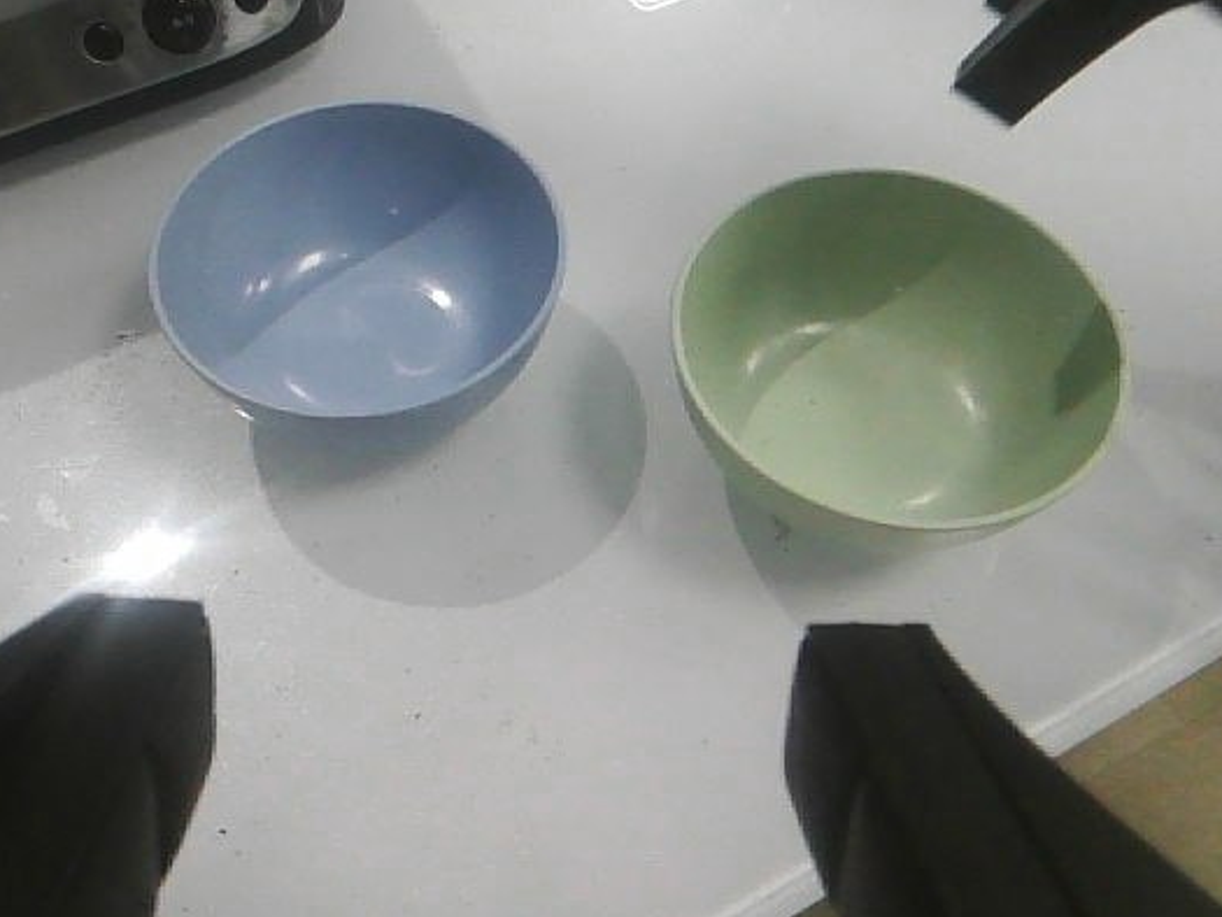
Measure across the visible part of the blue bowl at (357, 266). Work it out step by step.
Physical size ≈ 13.2 cm
Opposite edges: (153, 271), (562, 249)
Apparent size = √((562 − 153)² + (271 − 249)²) = 410 px
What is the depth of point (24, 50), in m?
0.426
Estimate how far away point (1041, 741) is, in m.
0.337
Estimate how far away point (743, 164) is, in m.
0.461
